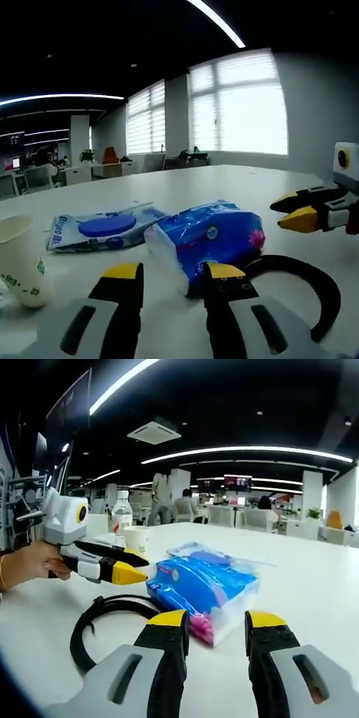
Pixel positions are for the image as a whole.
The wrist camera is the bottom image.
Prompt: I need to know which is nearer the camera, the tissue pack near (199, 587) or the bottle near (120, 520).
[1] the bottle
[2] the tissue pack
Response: [2]

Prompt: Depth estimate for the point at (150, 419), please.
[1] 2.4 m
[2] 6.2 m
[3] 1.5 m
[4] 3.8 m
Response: [1]

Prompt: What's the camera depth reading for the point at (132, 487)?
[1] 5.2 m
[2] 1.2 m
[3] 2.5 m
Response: [1]

